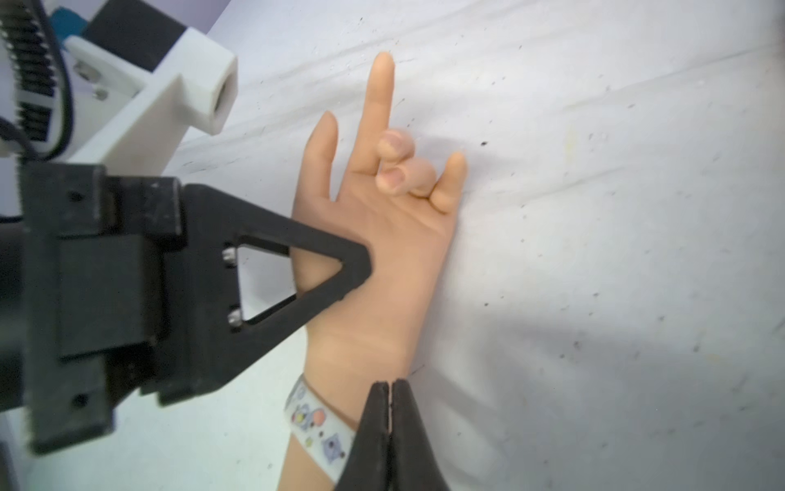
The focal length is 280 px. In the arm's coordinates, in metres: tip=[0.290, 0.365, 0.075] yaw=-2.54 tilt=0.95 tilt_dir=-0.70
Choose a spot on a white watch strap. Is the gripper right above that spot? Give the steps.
White watch strap: pixel (323, 433)
Spot straight below the gripper: (427, 392)
Error right in the image: about -0.033 m
Error up in the image: about -0.013 m
Image right, in the arm's axes = (cos(yaw), sin(yaw)) = (cos(-2.54), sin(-2.54)) = (-0.824, -0.566)
Image up, in the arm's axes = (-sin(yaw), cos(yaw)) = (0.566, -0.824)
Move = error right * image right + error up * image up = -0.033 * (-0.824, -0.566) + (-0.013) * (0.566, -0.824) = (0.020, 0.029) m
Goal = tip + move = (0.290, 0.365) + (0.020, 0.029) = (0.310, 0.394) m
Length of the move = sqrt(0.020^2 + 0.029^2) = 0.035 m
Lined up (within 0.02 m)? 0.035 >= 0.02, so no
